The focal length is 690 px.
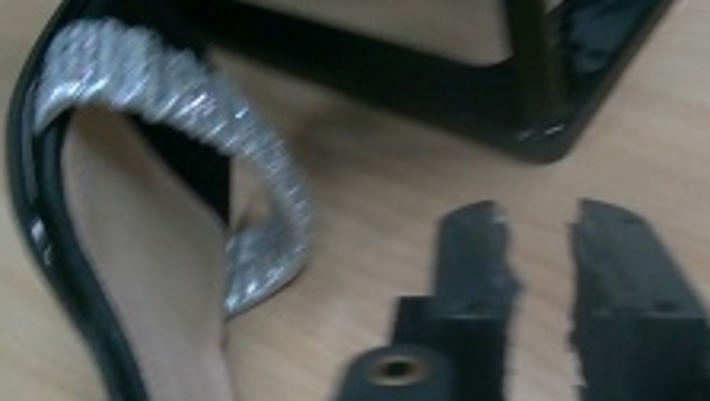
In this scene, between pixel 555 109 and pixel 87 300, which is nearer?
pixel 87 300

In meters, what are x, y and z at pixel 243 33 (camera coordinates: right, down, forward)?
(-0.050, -0.078, 0.340)

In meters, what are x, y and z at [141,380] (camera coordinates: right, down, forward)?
(-0.053, 0.046, 0.187)

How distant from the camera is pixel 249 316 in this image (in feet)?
0.816

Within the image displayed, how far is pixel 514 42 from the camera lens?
21.9cm

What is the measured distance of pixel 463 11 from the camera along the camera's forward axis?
321 millimetres

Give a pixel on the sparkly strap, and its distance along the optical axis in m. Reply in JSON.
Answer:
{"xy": [202, 100], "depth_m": 0.209}

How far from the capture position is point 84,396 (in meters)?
0.250

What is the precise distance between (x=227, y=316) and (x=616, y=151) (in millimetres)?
150

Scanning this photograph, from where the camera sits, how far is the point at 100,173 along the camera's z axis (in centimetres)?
20.9

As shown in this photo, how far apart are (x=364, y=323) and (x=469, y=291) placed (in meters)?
0.155

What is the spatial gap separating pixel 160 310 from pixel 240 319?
0.041 meters

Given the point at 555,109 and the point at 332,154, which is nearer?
the point at 555,109

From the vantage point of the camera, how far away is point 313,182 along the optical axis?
11.01 inches

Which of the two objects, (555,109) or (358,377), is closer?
(358,377)

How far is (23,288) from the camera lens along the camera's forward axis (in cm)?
29.2

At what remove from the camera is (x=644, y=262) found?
81 millimetres
